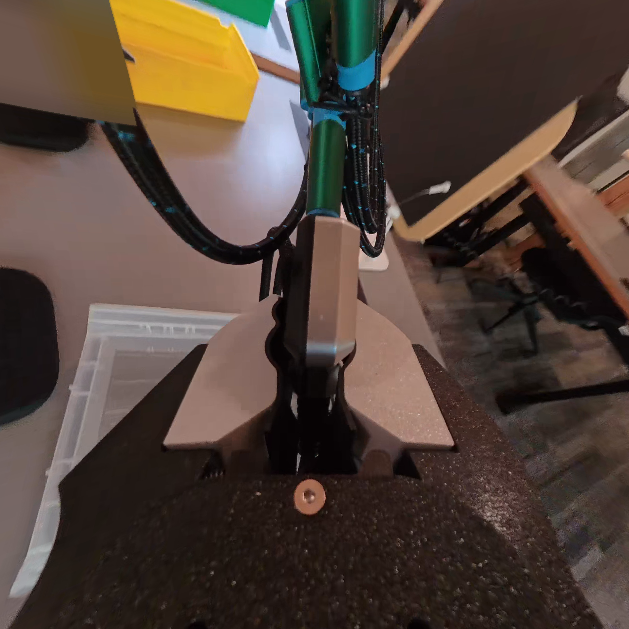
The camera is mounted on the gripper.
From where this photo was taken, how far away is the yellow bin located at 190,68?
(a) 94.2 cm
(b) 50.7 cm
b
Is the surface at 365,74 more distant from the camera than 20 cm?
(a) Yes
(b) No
b
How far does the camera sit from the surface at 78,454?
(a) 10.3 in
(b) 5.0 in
a
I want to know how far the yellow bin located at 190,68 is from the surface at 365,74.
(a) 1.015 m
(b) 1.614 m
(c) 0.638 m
c
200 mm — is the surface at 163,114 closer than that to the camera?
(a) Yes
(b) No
b
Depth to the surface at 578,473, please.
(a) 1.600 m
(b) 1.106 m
a
